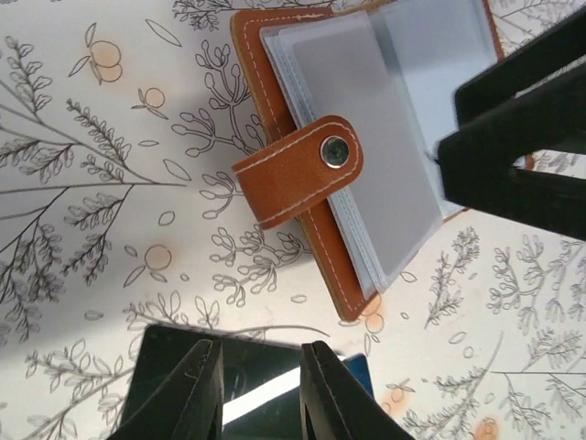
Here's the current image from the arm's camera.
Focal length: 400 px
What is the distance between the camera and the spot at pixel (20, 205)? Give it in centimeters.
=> Depth: 11.4cm.
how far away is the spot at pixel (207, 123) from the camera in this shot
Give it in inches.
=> Roughly 5.6in.
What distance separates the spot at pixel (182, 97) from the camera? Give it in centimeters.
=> Depth: 13.7cm.
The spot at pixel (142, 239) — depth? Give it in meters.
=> Looks like 0.131m.
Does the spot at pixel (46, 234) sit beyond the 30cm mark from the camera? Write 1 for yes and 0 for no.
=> 0
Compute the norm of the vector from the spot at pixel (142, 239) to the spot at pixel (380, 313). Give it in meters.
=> approx 0.108m
